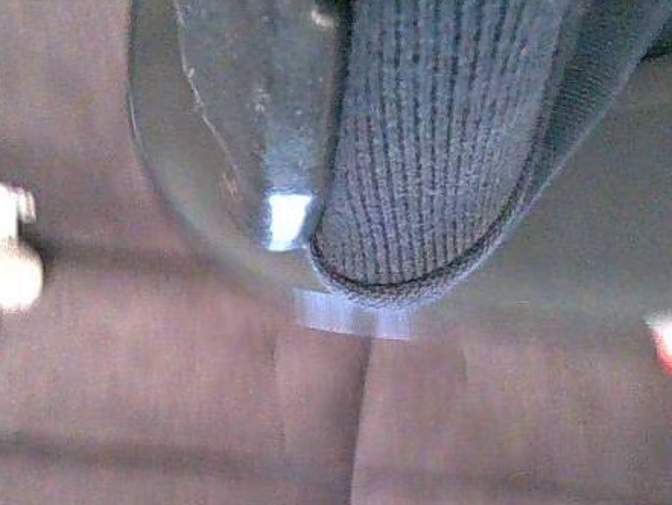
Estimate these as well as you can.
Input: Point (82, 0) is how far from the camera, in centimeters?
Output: 49.1
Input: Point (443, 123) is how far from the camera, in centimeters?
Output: 6.3
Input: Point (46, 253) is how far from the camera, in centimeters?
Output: 75.2
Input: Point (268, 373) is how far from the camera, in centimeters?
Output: 73.6
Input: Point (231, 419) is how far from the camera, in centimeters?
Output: 73.5
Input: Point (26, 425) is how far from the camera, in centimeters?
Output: 72.8
